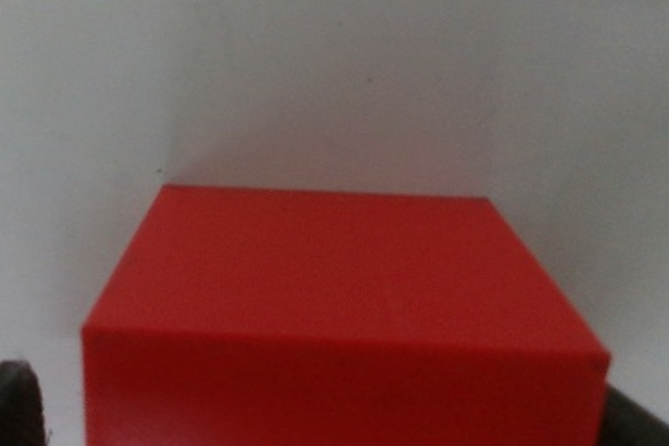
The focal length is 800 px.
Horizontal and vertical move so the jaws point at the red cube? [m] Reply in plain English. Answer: About 0.005 m right and 0.024 m up.
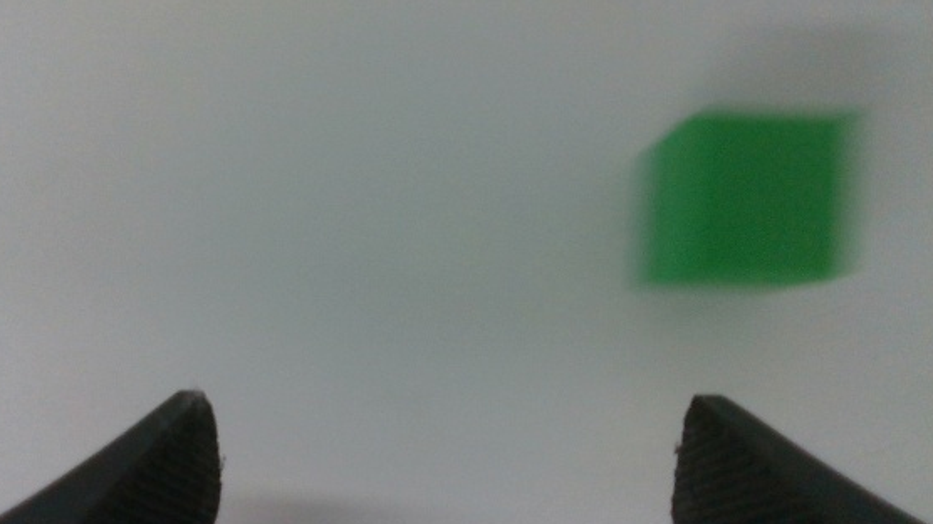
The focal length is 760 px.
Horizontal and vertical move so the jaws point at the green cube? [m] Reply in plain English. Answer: About 0.093 m right and 0.010 m up.
